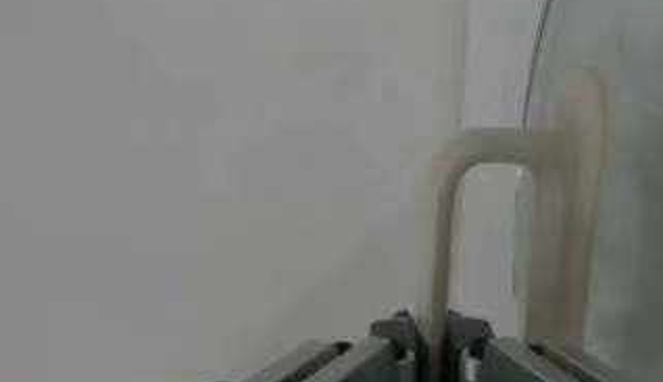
What depth does the camera see the spot at pixel (21,380) at? Tell me briefly.
=> Somewhere near 555 millimeters.
Find the depth of the spot at pixel (292,309). Tell me briefly.
=> About 530 millimeters from the camera.
Report the depth value at the spot at pixel (28,82). Tell me briefly.
=> 484 millimeters, roughly.
Between the spot at pixel (361,21) and the spot at pixel (347,264), what's the distance? Tell me briefly.
=> About 177 millimeters apart.
What's the depth of the spot at pixel (347,264) in this frame? Tell me briefly.
=> Roughly 517 millimeters from the viewpoint.
Camera distance of the spot at pixel (361,21)? Answer in a sentence.
=> The camera is 463 millimeters from the spot at pixel (361,21).
